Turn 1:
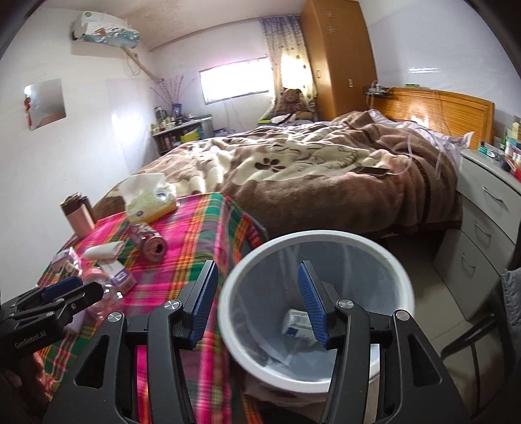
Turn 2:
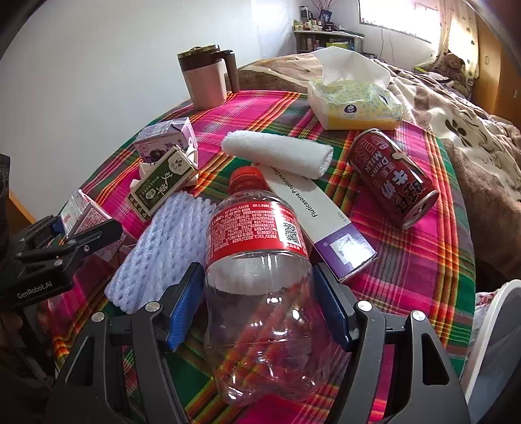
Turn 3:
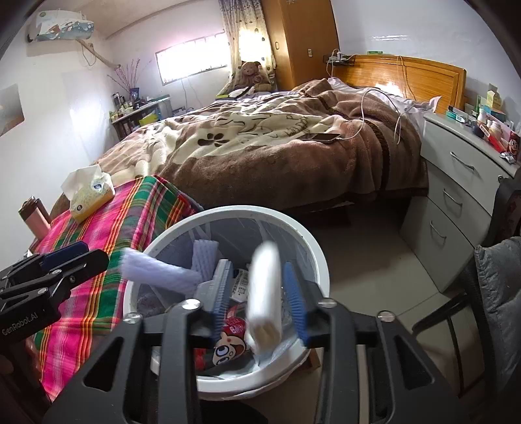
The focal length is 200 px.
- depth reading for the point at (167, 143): 833mm
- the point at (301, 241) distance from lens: 230mm
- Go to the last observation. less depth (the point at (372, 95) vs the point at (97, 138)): the point at (372, 95)
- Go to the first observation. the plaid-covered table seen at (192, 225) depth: 400mm
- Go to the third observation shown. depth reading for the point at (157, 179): 501mm
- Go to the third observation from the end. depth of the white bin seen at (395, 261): 218mm
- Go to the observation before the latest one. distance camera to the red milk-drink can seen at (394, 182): 127mm
